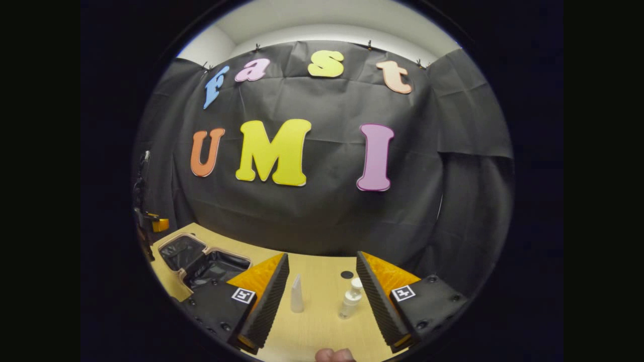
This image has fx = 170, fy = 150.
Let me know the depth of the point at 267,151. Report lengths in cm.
69.1
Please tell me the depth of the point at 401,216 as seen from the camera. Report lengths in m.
0.715
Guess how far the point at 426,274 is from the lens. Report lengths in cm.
73.5
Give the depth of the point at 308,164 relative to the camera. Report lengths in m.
0.689
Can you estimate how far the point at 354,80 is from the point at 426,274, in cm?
127.3
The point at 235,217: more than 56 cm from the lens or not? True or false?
True.
